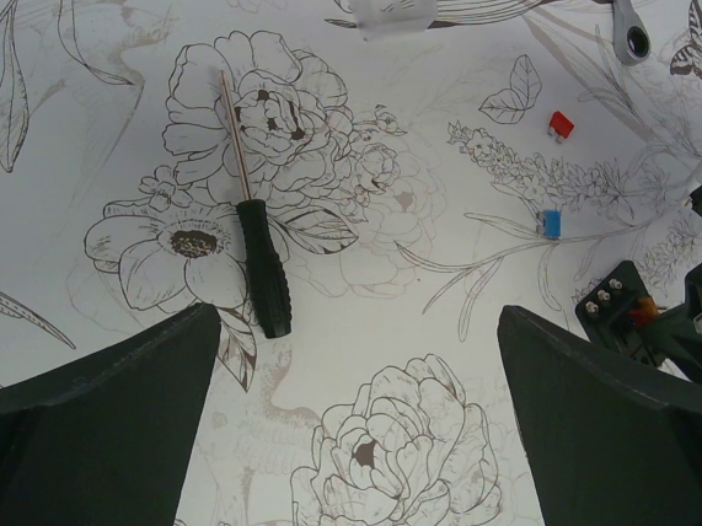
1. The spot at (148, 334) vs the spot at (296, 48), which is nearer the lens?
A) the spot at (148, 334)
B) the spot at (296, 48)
A
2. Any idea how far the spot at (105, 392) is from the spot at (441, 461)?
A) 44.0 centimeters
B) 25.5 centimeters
B
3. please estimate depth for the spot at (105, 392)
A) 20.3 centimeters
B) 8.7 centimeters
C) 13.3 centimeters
B
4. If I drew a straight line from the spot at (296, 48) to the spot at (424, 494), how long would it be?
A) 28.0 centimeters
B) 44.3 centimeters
A
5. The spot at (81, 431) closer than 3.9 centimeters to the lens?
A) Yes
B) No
B
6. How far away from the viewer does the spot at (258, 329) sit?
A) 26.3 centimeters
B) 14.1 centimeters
A
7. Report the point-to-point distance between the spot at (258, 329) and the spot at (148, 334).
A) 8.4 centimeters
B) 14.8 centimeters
B
